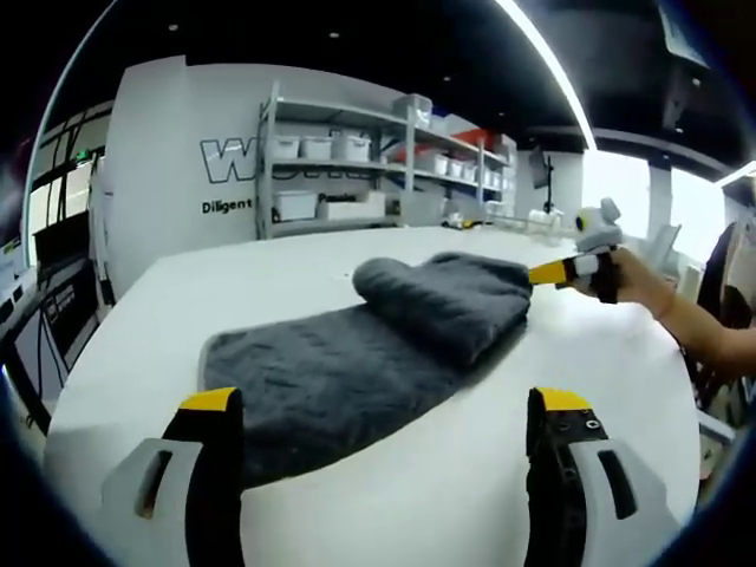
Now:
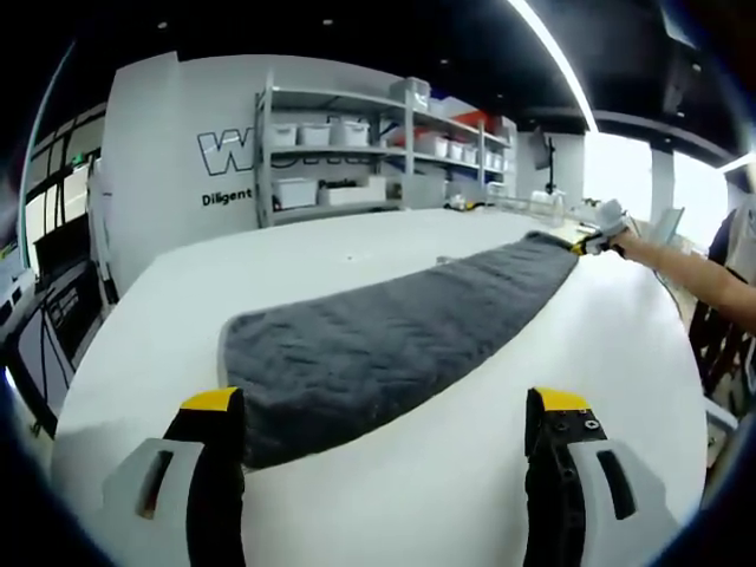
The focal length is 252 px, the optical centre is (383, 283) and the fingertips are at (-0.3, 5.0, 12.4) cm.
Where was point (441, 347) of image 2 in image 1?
[421, 372]
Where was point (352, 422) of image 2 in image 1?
[331, 447]
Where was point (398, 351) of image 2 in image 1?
[377, 375]
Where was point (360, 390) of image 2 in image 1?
[338, 415]
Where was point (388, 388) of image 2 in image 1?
[366, 412]
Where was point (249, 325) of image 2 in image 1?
[230, 344]
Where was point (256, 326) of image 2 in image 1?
[237, 346]
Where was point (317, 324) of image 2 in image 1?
[298, 345]
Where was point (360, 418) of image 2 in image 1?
[339, 443]
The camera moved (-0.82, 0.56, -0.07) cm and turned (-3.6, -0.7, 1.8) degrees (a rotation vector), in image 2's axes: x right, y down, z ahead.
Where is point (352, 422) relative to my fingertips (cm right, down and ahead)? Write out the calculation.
Match in image 1: (331, 447)
Lens distortion: too large to triangulate
Estimated depth ~ 13.0 cm
Right of the camera ~ -1.8 cm
Down from the camera ~ 8.1 cm
From the fingertips = (right, down, depth) - fingertips = (-1.8, 8.1, 13.0) - (-0.3, 5.0, 12.4) = (-1.5, 3.1, 0.6) cm
Between the fingers? no
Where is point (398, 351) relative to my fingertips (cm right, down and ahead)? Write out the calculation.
Match in image 1: (377, 375)
Lens distortion: too large to triangulate
Estimated depth ~ 19.0 cm
Right of the camera ~ 1.2 cm
Down from the camera ~ 5.3 cm
From the fingertips = (right, down, depth) - fingertips = (1.2, 5.3, 19.0) - (-0.3, 5.0, 12.4) = (1.5, 0.3, 6.6) cm
Between the fingers? no
